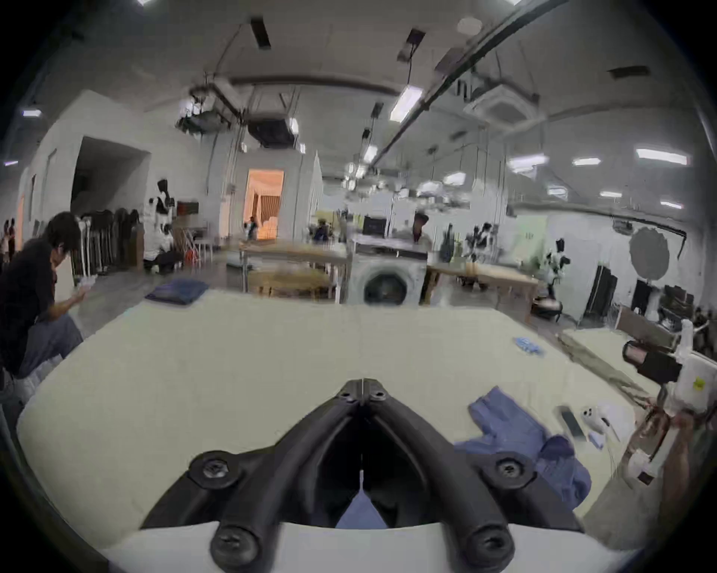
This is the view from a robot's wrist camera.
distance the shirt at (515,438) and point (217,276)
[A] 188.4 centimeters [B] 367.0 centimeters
B
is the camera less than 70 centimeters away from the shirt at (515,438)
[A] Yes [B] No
A
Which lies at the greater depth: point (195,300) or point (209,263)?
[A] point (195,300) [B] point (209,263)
B
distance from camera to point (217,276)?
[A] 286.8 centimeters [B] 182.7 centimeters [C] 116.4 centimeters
A
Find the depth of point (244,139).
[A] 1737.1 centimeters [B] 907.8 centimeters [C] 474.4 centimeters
C
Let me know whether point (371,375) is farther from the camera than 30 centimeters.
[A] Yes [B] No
A
